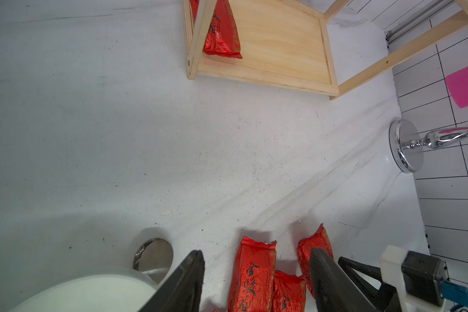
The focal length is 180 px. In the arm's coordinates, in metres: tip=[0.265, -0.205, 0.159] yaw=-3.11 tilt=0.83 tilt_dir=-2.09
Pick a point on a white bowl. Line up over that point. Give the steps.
White bowl: at (89, 291)
Where the gripper would land: (194, 223)
Gap right in the image ≈ -0.084 m
Gap up in the image ≈ -0.033 m
Image right, in the arm's axes = (cos(yaw), sin(yaw)) = (cos(-3.11), sin(-3.11)) = (-1.000, -0.032)
Image up, in the arm's axes = (-sin(yaw), cos(yaw)) = (0.032, -1.000)
Move = gap right · image right + gap up · image up = -0.084 · (-1.000, -0.032) + (-0.033) · (0.032, -1.000) = (0.083, 0.036) m
Goal = tip + move = (0.265, -0.205) + (0.083, 0.036) = (0.348, -0.169) m
Distance to move = √(0.083² + 0.036²) = 0.090 m
Lined up before moving (within 0.02 m)? 0.090 ≥ 0.02, so no
